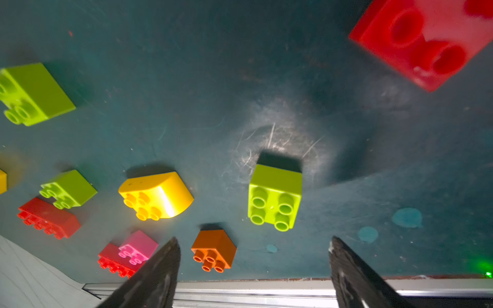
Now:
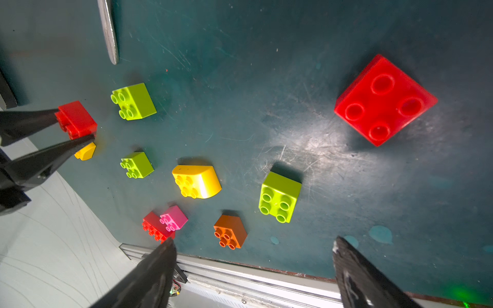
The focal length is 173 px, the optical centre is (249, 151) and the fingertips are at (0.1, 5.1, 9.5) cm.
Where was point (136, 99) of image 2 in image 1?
[30, 90]
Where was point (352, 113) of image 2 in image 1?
[401, 32]
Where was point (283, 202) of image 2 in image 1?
[283, 204]
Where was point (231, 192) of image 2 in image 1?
[207, 200]
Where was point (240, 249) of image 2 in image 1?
[230, 268]
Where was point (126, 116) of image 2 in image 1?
[20, 120]
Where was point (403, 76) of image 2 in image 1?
out of view
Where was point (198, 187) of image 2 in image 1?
[160, 204]
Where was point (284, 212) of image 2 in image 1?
[285, 217]
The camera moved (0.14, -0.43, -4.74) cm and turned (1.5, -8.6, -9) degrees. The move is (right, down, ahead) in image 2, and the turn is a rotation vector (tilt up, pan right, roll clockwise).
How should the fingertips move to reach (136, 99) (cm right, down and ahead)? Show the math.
Same point in image 1: (30, 90)
Lens distortion: small
With the camera's turn undone = (30, 90) rotated by (-1.5, 8.6, 9) degrees = (98, 77)
Disparity in x = 98 - 136 = -38 px
Pixels from centre = 98 - 249 = -151 px
Depth = (focal length * move right - pixels from centre * move ahead) / disparity = (173 * 0.14 - (-151) * (-4.74)) / (-38) = (24.22 - 715.74) / (-38) = -691.52 / (-38) = 18.2 cm
Right of the camera: about -12.0 cm
Down from the camera: about -5.1 cm
Offset = (right, down, depth) - fingertips = (-12.0, -5.1, 18.2) - (0.1, 5.1, 9.5) = (-12.1, -10.2, 8.7) cm
Is that point where the fingertips would close? no
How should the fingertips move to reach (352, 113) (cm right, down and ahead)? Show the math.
Same point in image 1: (401, 32)
Lens distortion: small
With the camera's turn undone = (401, 32) rotated by (-1.5, 8.6, 9) degrees = (472, 50)
Disparity in x = 472 - 352 = 120 px
Pixels from centre = 472 - 249 = 223 px
Depth = (focal length * move right - pixels from centre * move ahead) / disparity = (173 * 0.14 - 223 * (-4.74)) / 120 = (24.22 - (-1057.02)) / 120 = 1081.24 / 120 = 9.0 cm
Right of the camera: about 5.3 cm
Down from the camera: about -1.8 cm
Offset = (right, down, depth) - fingertips = (5.3, -1.8, 9.0) - (0.1, 5.1, 9.5) = (5.2, -6.9, -0.5) cm
Is that point where the fingertips would close? no
